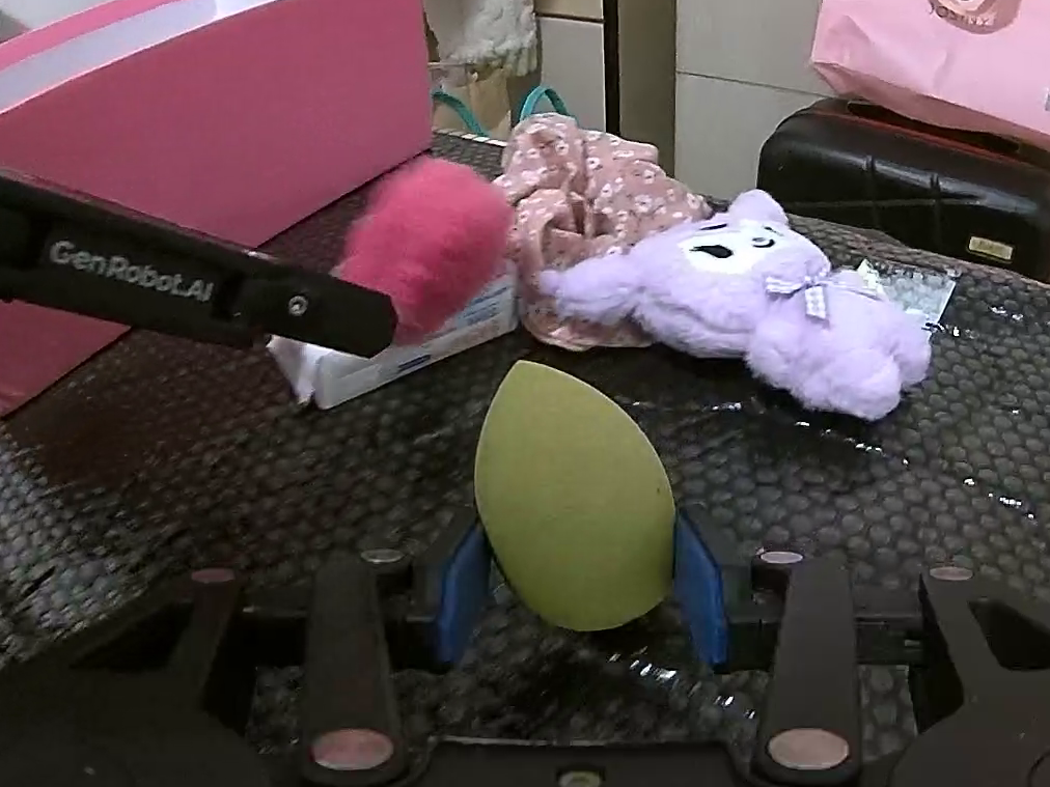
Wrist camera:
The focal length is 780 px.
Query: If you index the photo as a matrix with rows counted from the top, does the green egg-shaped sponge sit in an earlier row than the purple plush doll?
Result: no
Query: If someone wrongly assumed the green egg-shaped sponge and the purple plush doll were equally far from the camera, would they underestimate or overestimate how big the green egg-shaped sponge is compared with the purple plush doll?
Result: overestimate
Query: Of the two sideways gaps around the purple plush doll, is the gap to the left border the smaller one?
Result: no
